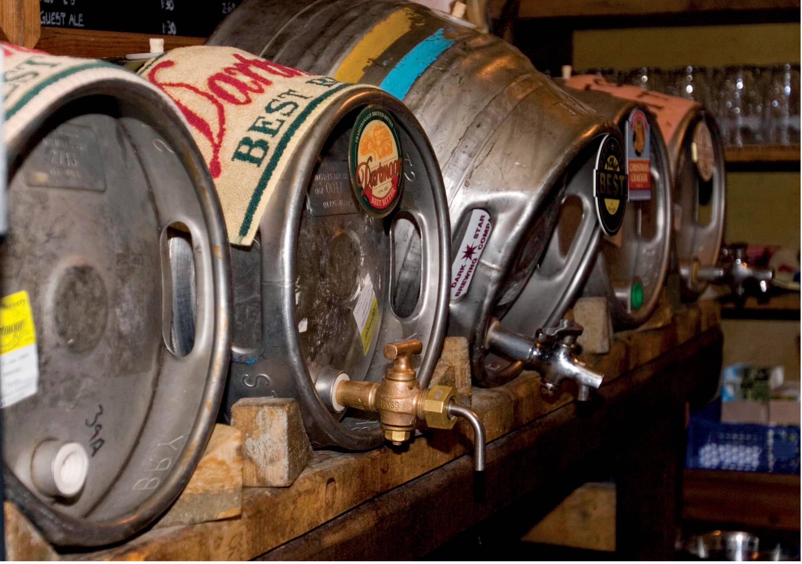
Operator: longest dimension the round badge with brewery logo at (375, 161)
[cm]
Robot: 10.8 cm.
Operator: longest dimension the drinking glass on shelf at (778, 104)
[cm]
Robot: 15.9 cm.
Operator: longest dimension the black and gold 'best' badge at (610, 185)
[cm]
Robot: 12.4 cm.
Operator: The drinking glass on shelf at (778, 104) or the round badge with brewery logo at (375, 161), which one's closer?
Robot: The round badge with brewery logo.
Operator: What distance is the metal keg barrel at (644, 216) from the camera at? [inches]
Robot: 92.8 in.
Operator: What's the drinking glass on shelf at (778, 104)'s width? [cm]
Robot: 7.1 cm.
